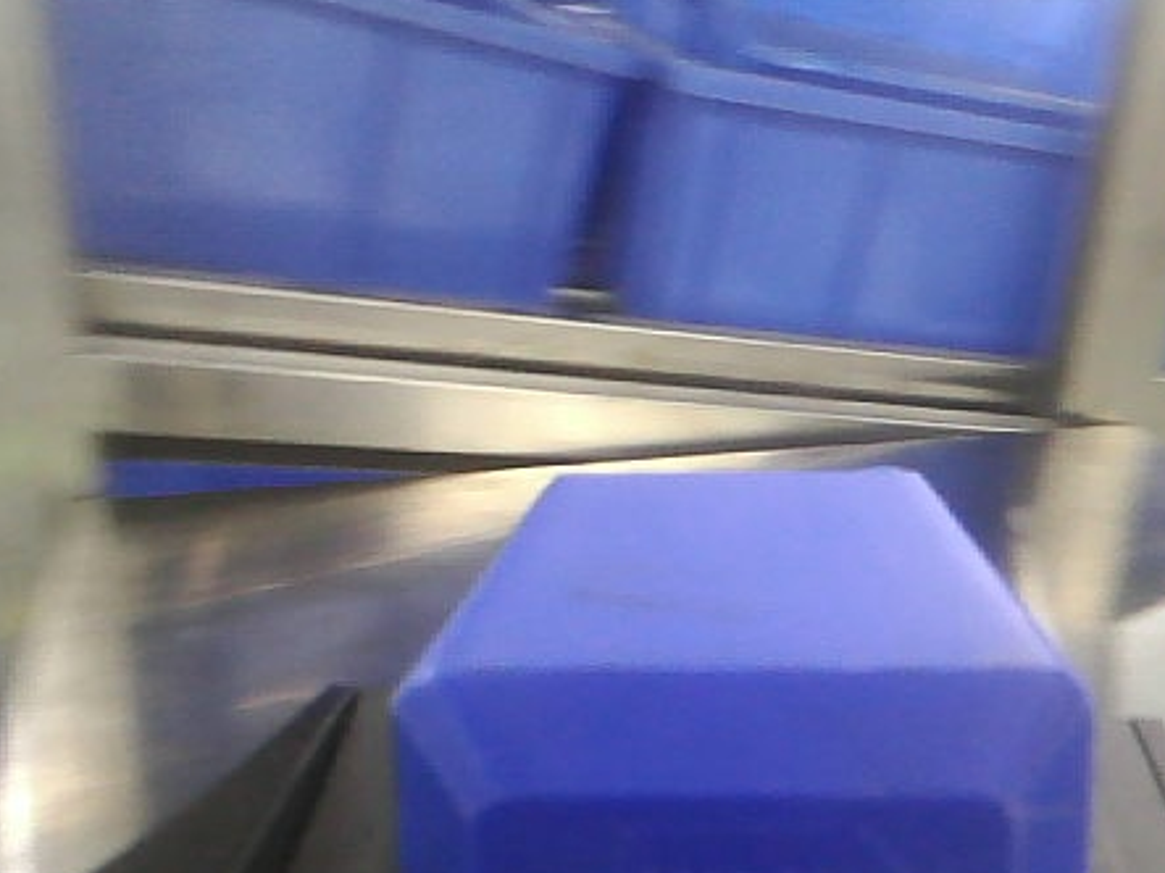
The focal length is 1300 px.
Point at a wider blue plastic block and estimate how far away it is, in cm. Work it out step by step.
Position in the image: (745, 748)
Edge pixels: (403, 836), (1084, 836)
Apparent size = 1084 - 403 = 681 px
Physical size ≈ 4.2 cm
Distance from the camera = focal length * physical size / apparent size = 1300 * 4.2 / 681 = 8.0 cm
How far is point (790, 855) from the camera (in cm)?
7.6
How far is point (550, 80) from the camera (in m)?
0.745
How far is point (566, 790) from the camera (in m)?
0.074
